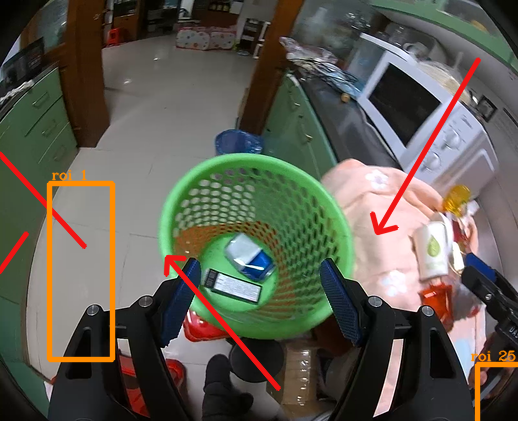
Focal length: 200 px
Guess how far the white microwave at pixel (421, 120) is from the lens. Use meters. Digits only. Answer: 0.321
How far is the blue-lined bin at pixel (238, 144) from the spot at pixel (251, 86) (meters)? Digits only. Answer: 0.358
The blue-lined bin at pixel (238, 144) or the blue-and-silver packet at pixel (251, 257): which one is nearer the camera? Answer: blue-and-silver packet
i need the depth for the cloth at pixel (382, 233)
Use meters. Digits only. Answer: 0.266
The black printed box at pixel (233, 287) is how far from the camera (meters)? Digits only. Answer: 0.413
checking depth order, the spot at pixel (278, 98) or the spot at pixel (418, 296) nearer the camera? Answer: spot at pixel (418, 296)
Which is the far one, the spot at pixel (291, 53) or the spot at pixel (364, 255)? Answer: spot at pixel (291, 53)
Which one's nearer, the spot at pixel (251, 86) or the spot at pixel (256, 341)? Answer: spot at pixel (256, 341)
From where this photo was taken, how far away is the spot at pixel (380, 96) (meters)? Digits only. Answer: 0.464
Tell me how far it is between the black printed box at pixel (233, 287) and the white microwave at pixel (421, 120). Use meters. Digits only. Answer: 0.588
